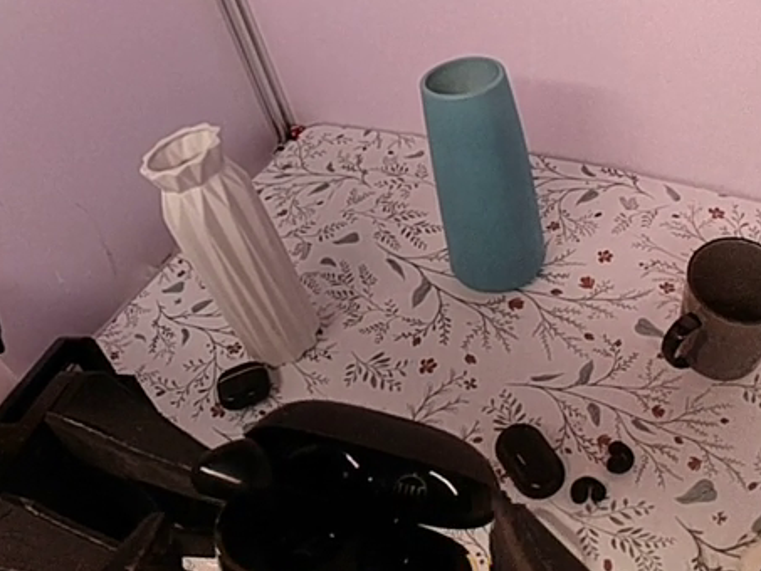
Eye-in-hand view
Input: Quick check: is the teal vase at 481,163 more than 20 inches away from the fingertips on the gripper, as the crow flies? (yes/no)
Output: no
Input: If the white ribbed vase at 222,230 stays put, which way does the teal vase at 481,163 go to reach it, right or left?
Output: left
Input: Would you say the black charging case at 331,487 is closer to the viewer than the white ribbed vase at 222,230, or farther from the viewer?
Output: closer
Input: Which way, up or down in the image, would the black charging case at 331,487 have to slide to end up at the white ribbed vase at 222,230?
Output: up
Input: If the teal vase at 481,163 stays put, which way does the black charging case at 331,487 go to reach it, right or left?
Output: right
